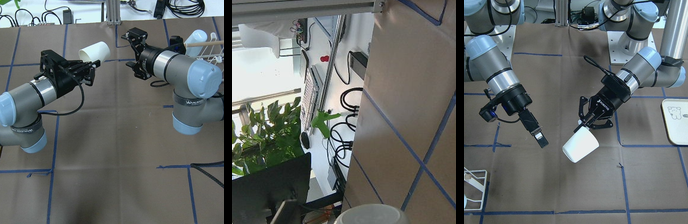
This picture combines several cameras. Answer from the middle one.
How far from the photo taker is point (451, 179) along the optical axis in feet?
1.47

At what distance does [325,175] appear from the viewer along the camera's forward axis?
1.44 metres

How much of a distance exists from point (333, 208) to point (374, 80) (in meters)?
0.82

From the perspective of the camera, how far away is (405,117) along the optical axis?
52.7 centimetres

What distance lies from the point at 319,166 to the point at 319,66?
614 mm

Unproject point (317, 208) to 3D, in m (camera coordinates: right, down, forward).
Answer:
(-0.109, 0.400, 1.164)

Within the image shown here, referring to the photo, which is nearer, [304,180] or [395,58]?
[395,58]

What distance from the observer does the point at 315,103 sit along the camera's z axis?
48.06 inches

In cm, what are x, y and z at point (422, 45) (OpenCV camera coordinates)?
(12.6, -10.8, 43.6)

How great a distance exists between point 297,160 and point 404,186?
50.9 centimetres

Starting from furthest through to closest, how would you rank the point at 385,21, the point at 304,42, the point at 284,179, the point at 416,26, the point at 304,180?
the point at 304,42 > the point at 304,180 > the point at 284,179 > the point at 385,21 > the point at 416,26

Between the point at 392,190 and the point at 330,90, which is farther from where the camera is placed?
the point at 330,90

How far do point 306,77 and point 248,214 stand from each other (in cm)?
62.3

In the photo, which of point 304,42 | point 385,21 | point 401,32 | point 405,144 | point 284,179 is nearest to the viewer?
point 401,32

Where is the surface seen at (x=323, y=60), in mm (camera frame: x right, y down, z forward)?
(-73, -183, 996)

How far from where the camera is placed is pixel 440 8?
384 millimetres

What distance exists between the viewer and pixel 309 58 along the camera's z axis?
1216mm

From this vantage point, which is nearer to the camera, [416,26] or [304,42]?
[416,26]

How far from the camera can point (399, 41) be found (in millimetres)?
487

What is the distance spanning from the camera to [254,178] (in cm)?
95.8

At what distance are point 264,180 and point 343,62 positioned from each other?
49.4 centimetres

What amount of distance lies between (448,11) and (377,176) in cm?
45.4

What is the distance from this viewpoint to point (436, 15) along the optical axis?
1.293 ft
